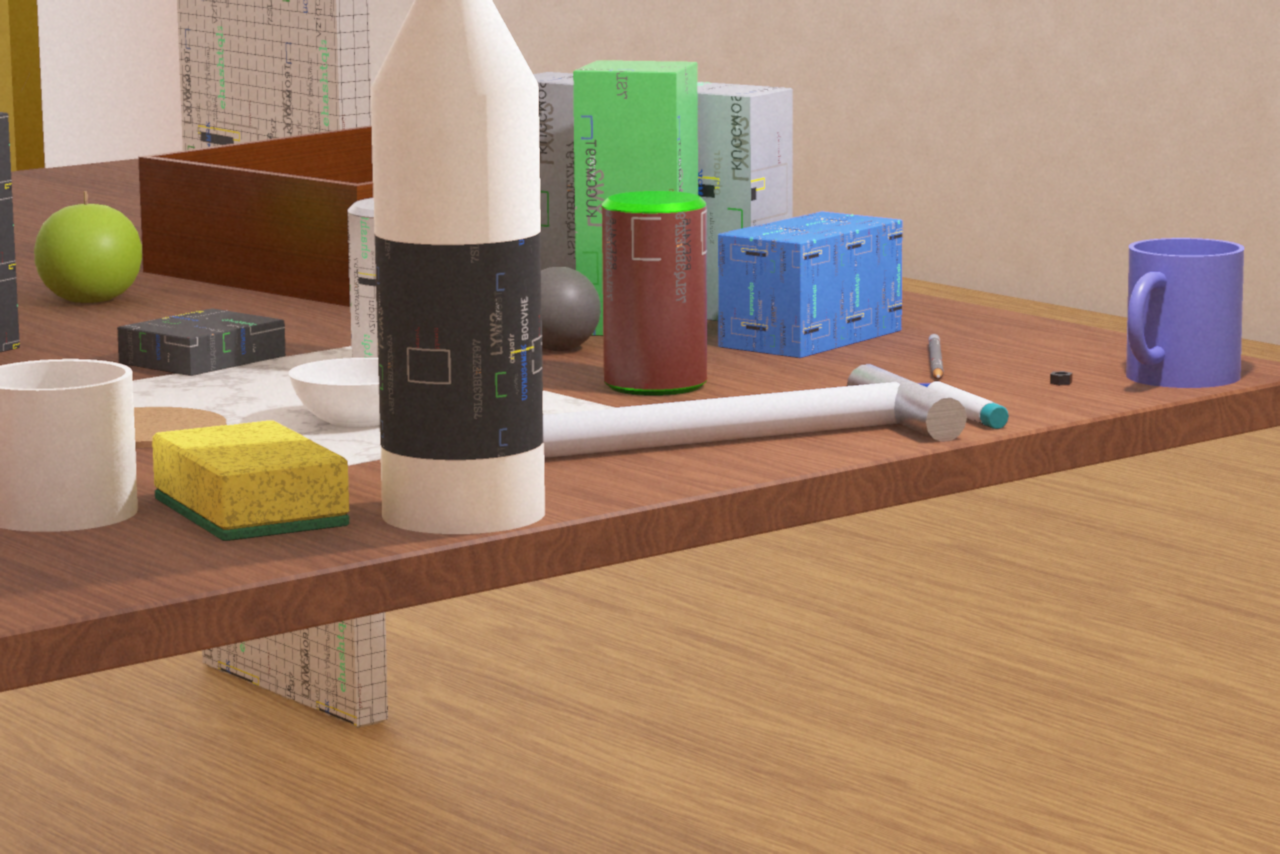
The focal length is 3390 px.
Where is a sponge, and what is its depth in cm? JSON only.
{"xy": [250, 480], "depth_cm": 178.1}
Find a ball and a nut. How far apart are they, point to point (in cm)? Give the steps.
Ball: pixel (567, 308), depth ≈ 225.5 cm
Nut: pixel (1061, 378), depth ≈ 215.6 cm
Gap across the image ≈ 32.0 cm
Depth gap = 225.5 - 215.6 = 9.9 cm
Straight-line distance = √(gap across the image² + depth gap²) = √(32.0² + 9.9²) = 33.5 cm
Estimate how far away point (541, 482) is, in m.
1.82
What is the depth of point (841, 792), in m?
3.36
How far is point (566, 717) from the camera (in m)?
3.61
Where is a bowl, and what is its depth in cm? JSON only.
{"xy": [340, 390], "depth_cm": 202.6}
